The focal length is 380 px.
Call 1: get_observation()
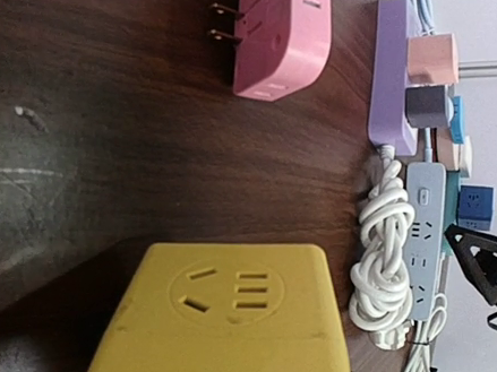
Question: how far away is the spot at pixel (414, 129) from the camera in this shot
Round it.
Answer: 31 cm

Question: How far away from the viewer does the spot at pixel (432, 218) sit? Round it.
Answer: 39 cm

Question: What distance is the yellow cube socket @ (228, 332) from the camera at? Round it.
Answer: 8 cm

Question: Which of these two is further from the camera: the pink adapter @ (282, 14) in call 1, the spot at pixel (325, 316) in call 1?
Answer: The pink adapter @ (282, 14) in call 1

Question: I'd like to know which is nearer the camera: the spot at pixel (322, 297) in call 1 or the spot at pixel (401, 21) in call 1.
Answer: The spot at pixel (322, 297) in call 1

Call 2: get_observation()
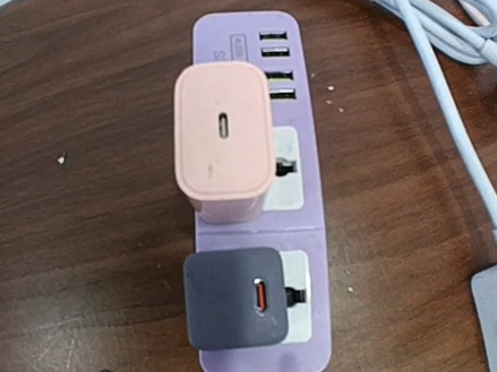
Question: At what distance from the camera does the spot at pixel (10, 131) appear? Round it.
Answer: 18 cm

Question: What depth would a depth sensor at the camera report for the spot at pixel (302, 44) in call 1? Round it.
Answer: 12 cm

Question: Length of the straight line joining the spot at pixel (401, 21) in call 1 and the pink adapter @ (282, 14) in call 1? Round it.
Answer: 25 cm

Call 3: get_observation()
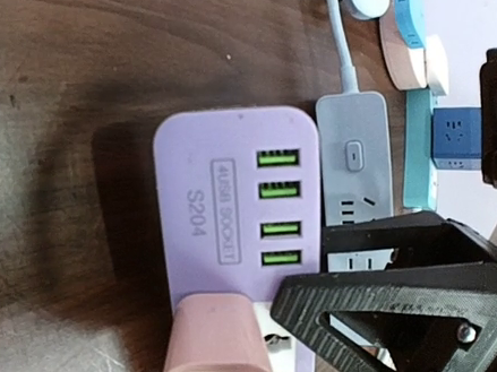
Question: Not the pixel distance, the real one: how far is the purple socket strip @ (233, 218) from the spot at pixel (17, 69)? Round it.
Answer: 8 cm

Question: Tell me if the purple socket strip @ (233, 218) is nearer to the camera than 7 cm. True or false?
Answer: False

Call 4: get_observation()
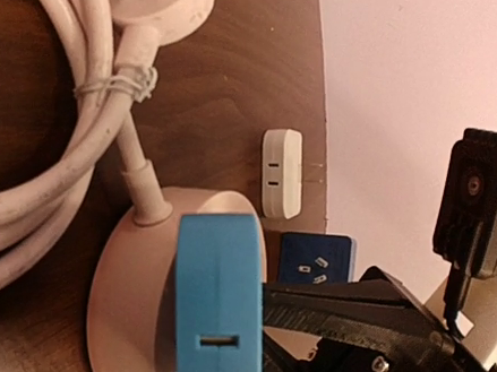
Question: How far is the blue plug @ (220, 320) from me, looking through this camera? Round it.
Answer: 7 cm

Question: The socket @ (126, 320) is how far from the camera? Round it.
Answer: 10 cm

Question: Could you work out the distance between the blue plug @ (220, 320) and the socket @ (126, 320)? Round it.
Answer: 5 cm

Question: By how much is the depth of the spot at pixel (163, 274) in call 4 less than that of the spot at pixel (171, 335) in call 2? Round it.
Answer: 5 cm

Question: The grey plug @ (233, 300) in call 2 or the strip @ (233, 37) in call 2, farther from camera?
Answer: The strip

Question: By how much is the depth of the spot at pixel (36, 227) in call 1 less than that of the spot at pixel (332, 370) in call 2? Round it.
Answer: 5 cm

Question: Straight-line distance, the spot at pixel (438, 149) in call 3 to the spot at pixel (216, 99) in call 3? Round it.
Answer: 31 cm

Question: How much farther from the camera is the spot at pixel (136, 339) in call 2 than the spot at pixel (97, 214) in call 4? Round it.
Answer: 4 cm

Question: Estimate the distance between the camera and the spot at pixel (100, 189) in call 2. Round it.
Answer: 17 cm

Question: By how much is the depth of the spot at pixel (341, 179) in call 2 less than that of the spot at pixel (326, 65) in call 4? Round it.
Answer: 36 cm

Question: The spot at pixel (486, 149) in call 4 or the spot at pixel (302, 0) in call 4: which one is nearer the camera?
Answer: The spot at pixel (486, 149) in call 4

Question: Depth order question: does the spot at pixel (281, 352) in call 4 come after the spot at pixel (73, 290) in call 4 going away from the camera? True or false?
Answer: True

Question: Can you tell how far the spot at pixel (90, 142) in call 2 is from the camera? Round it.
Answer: 18 cm

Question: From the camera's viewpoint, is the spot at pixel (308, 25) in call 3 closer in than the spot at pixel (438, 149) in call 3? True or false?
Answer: True

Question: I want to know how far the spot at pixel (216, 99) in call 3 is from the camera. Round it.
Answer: 17 cm

